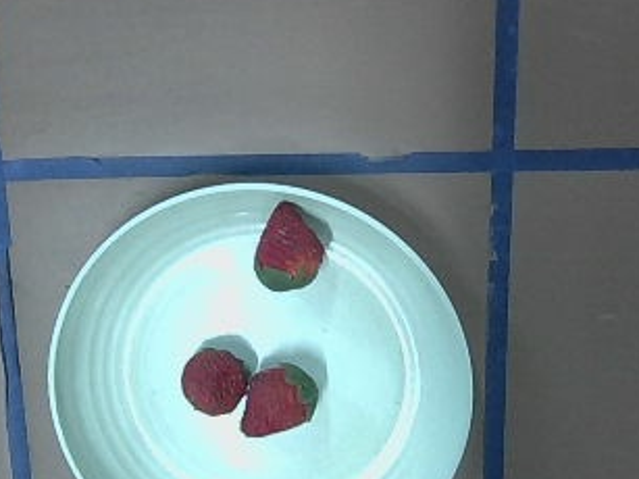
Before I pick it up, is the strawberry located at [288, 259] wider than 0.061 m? no
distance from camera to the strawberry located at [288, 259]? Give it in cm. 42.1
